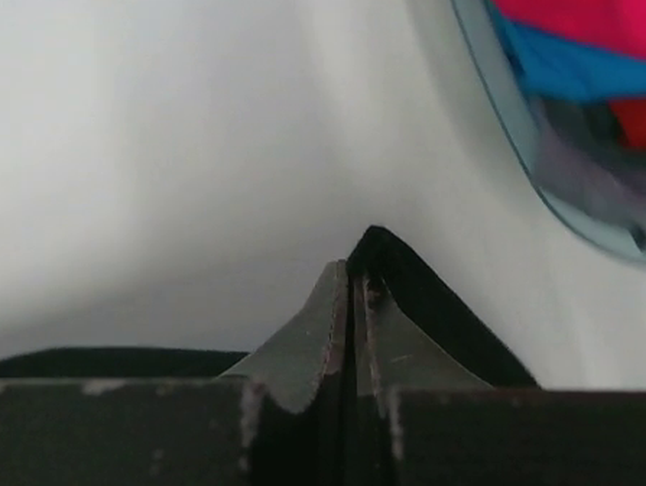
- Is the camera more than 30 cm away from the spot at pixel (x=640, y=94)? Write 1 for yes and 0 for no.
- 0
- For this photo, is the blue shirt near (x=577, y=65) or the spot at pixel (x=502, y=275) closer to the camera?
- The blue shirt near (x=577, y=65)
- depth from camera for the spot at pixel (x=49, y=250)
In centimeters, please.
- 36.8 cm
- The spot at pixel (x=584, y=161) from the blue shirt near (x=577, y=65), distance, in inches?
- 1.6 in
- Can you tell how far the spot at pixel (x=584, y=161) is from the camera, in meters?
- 0.226 m
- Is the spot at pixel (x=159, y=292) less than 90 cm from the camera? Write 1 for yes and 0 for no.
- 1
